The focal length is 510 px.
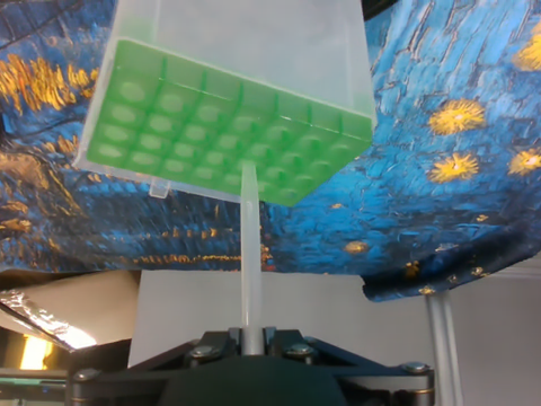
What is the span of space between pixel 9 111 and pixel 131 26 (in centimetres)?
30.3

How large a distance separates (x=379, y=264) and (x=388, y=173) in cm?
30.2

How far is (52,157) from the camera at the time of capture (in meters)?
0.53

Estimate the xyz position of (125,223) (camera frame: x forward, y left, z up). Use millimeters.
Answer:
(684, 195, -28)

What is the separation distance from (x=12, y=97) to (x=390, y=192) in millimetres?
397

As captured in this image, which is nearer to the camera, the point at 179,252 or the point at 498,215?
the point at 498,215

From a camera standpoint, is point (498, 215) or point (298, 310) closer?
point (498, 215)

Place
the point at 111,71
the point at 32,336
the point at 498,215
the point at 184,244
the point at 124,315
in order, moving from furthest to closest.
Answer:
the point at 32,336 > the point at 124,315 > the point at 184,244 > the point at 498,215 > the point at 111,71

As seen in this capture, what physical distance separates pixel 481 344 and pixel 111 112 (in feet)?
2.59

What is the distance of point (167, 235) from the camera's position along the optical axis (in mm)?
720

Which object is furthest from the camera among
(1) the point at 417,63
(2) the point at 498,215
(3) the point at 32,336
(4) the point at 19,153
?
(3) the point at 32,336

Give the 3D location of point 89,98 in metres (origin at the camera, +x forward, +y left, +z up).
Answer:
(0.432, 0.154, 0.089)

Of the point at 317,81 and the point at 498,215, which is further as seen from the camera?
the point at 498,215

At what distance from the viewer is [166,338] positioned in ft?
2.88

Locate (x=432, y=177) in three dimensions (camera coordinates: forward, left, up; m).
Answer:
(0.551, -0.173, 0.027)

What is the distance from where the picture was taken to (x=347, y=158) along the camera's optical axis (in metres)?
0.25

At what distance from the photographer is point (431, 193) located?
1.927 ft

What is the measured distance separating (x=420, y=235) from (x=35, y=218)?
517 mm

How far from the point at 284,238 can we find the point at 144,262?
0.26 metres

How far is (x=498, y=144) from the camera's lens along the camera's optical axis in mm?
490

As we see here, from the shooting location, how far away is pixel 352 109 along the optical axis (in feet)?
0.79

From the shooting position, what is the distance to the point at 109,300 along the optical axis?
4.607 ft

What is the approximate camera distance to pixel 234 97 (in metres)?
0.21
